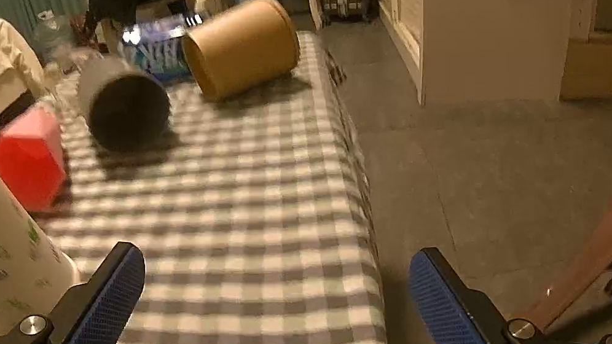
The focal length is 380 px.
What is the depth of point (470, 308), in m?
0.077
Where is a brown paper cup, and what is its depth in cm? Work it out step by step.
Location: (246, 47)
Opposite edges: (226, 11), (258, 84)
Apparent size = sqrt((258 - 226)^2 + (84 - 11)^2) = 80 px
Physical size: about 7.6 cm
Distance from the camera = focal length * physical size / apparent size = 380 * 7.6 / 80 = 36.1 cm
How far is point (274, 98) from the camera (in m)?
0.346
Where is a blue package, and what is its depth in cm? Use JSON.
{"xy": [150, 44], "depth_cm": 39.1}
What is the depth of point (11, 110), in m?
1.504
